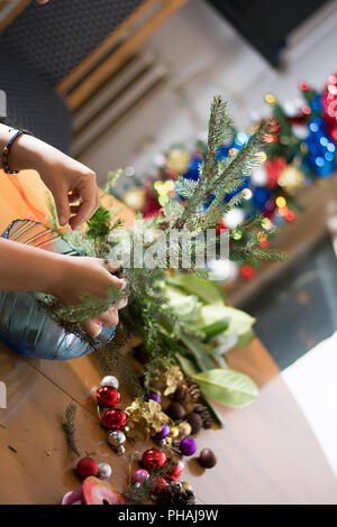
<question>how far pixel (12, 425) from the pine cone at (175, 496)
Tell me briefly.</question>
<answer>About 7.8 inches, straight-line.</answer>
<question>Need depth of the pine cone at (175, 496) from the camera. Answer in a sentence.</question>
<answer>Its depth is about 35.9 inches.</answer>
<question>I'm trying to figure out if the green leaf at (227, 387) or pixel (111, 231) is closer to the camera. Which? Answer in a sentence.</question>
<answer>Pixel (111, 231) is nearer the lens.</answer>
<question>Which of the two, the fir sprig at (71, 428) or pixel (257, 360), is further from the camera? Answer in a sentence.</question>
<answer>Pixel (257, 360) is more distant.</answer>
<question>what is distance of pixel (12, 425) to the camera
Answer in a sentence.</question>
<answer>That's 33.5 inches.</answer>
